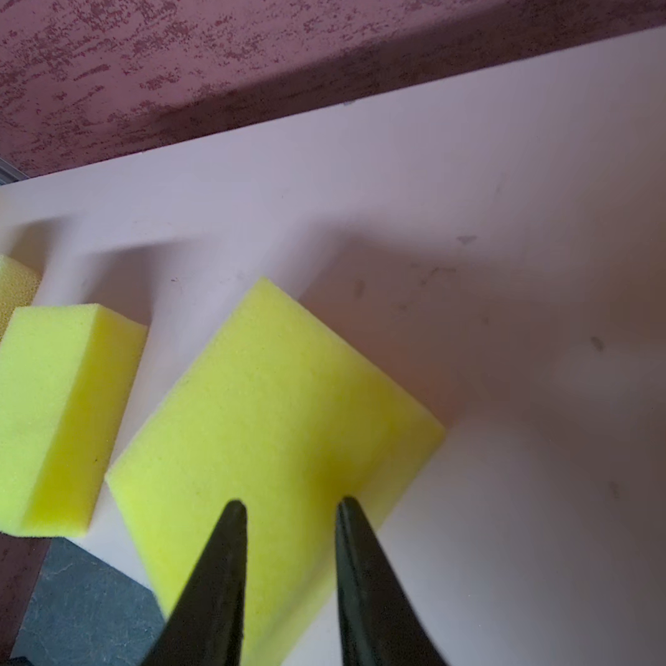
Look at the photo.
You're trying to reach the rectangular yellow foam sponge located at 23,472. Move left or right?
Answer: left
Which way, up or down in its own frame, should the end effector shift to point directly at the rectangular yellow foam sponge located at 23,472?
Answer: down
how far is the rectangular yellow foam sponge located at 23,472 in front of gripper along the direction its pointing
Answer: about 54 millimeters
